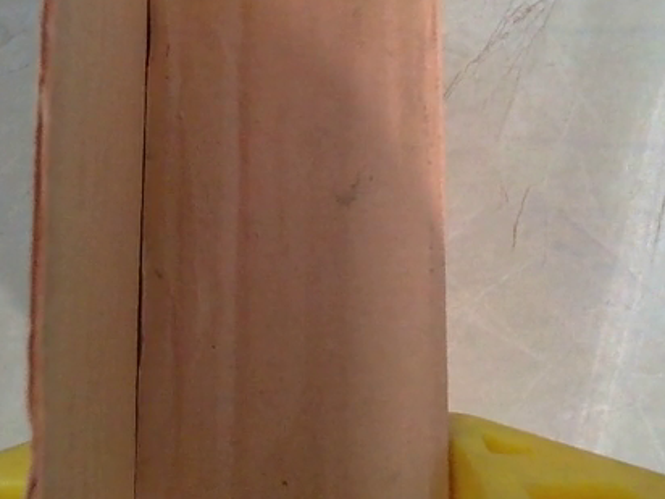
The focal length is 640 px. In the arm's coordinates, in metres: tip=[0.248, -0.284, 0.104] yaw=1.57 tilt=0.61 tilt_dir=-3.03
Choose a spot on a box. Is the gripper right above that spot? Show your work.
Box: pixel (259, 209)
Where the gripper would land: (286, 450)
Gap right in the image ≈ -0.002 m
Gap up in the image ≈ 0.033 m
Image right, in the arm's axes = (cos(yaw), sin(yaw)) = (cos(1.57), sin(1.57)) = (0.001, 1.000)
Image up, in the arm's axes = (-sin(yaw), cos(yaw)) = (-1.000, 0.001)
Move = gap right × image right + gap up × image up = -0.002 × (0.001, 1.000) + 0.033 × (-1.000, 0.001) = (-0.033, -0.002) m
New position = tip + move = (0.248, -0.284) + (-0.033, -0.002) = (0.215, -0.286) m
Distance to move = √((-0.033)² + (-0.002)²) = 0.033 m
Lined up (within 0.02 m)? 0.033 ≥ 0.02, so no
